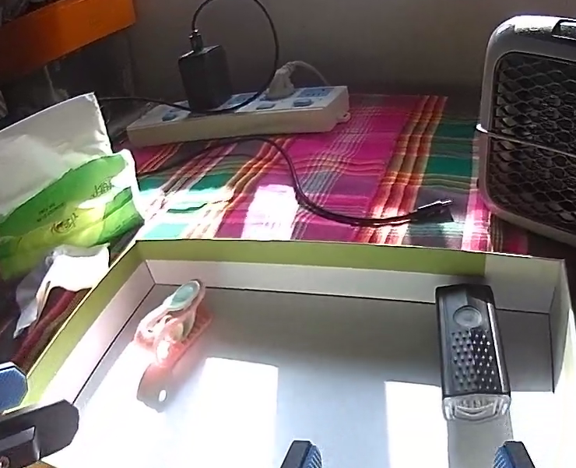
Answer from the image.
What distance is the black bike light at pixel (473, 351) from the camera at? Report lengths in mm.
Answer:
about 178 millimetres
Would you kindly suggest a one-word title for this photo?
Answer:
Tabletop
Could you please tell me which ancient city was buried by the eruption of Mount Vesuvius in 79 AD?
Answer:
Pompeii was buried by that eruption, along with nearby towns such as Herculaneum.
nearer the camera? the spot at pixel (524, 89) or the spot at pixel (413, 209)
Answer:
the spot at pixel (524, 89)
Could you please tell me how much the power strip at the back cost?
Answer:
I'm sorry, but the photo doesn't show what the power strip cost.
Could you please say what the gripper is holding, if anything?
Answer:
The gripper doesn't appear to be holding anything.
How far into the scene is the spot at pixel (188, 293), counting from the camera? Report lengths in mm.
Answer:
about 252 millimetres
